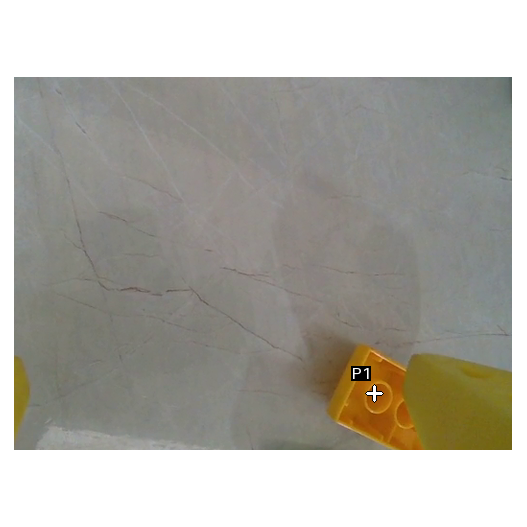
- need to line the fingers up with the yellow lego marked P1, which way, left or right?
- right
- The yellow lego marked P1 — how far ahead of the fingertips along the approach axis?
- 0.039 m
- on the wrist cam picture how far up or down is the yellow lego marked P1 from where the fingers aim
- down 0.052 m
